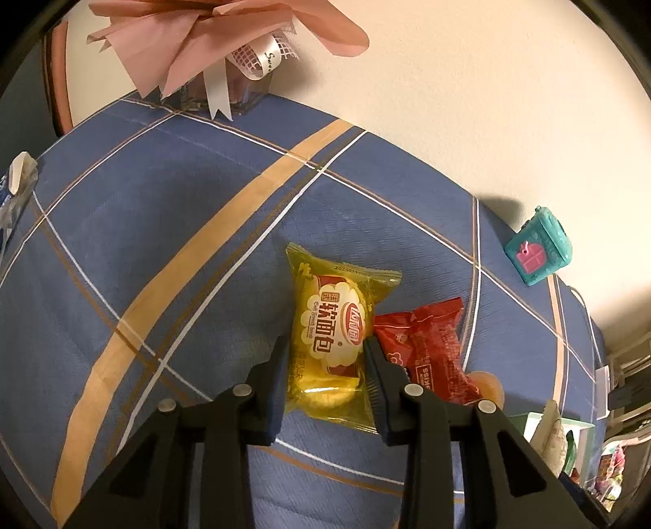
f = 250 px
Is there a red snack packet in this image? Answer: yes
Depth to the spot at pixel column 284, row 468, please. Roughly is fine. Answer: about 115 millimeters
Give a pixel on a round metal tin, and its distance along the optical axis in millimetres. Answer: not in this picture
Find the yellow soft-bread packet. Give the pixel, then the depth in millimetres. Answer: column 332, row 337, 113 millimeters
